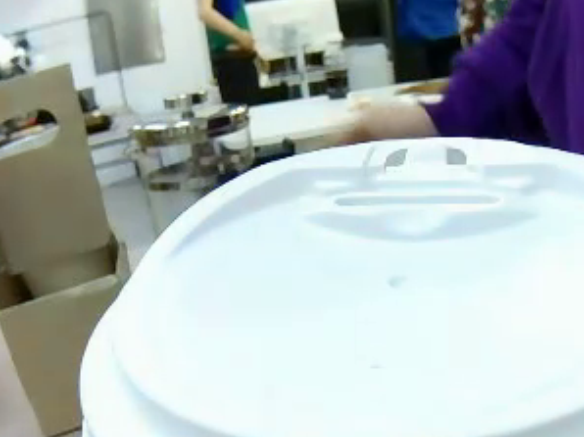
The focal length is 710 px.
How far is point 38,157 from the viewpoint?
18.94 inches

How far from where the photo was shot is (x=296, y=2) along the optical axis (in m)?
4.926

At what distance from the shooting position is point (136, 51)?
6039 millimetres

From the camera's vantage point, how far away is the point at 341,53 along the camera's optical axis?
16.539ft

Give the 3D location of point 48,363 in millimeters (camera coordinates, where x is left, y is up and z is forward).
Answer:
(156, -87, 429)

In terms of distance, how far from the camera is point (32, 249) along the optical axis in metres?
0.503

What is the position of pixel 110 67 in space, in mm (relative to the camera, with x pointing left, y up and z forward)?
(1578, 1323, 6000)

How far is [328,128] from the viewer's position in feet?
5.020

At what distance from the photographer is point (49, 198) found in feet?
1.625

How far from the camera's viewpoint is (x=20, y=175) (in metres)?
0.480

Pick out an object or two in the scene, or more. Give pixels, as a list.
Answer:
- smooth white plastic lid (416, 367)
